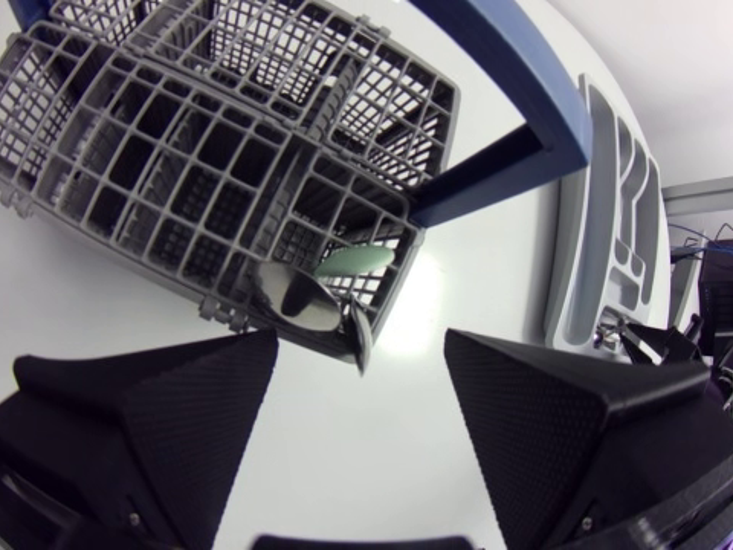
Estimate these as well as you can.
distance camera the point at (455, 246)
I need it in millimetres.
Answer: 306
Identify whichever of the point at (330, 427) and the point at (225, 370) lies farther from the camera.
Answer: point at (330, 427)
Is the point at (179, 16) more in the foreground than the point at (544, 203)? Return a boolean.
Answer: true
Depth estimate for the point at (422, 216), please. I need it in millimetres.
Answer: 143
